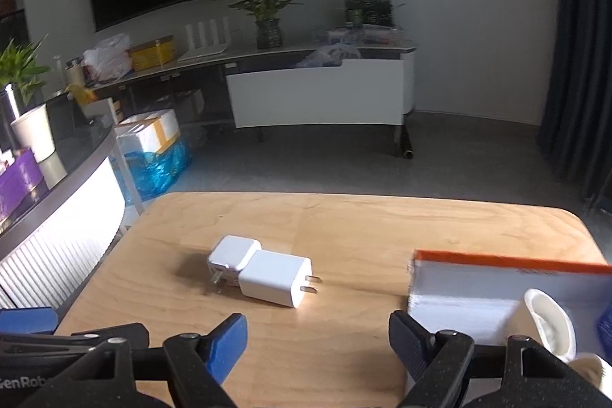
Operator: If I pad the canvas so the small white box at (145, 131) ends up centred, which side needs no padding, right or left?
Robot: right
Operator: Would the small white box at (145, 131) get closer to the centre if the camera's view shifted right?
Robot: no
